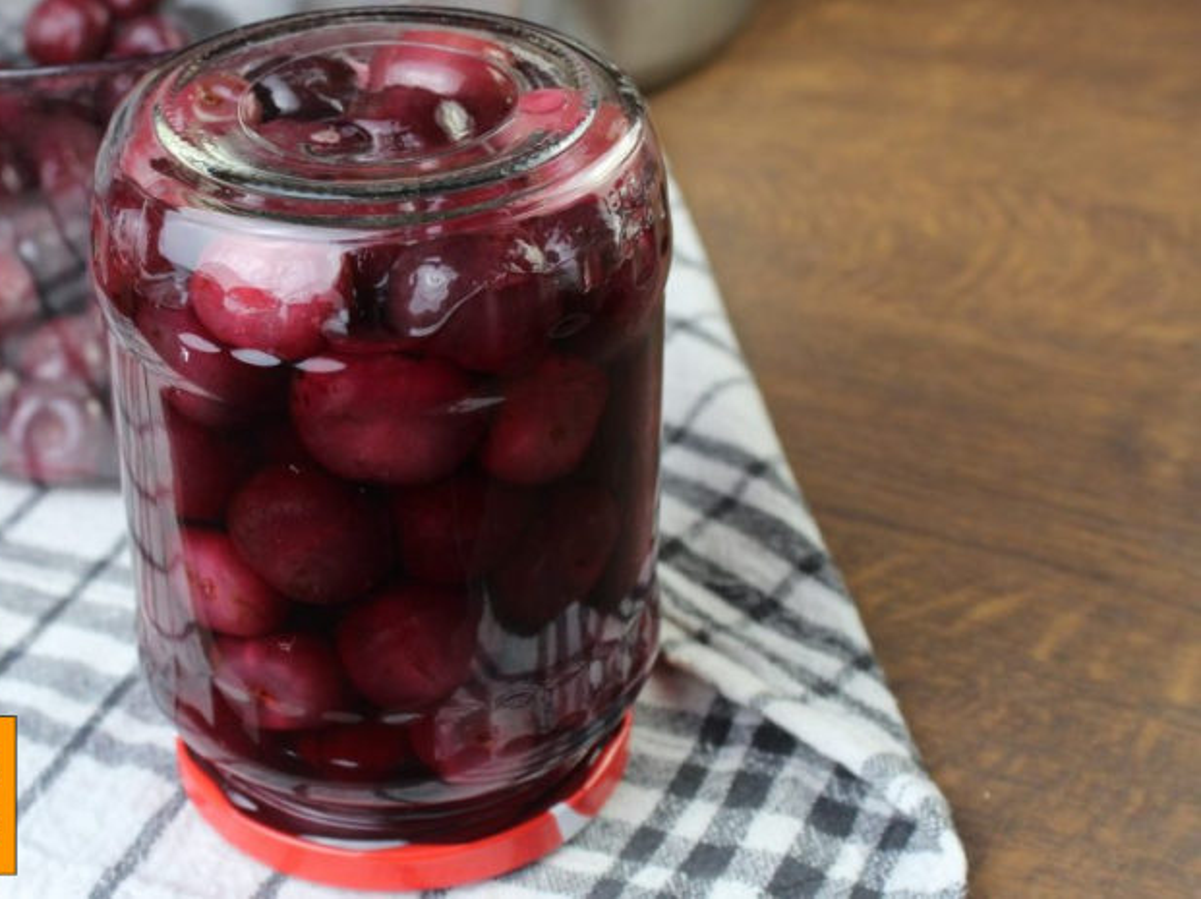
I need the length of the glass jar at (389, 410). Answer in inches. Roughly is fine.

5

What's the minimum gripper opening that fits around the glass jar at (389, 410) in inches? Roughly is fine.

3

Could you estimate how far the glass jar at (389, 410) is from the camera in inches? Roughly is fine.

16

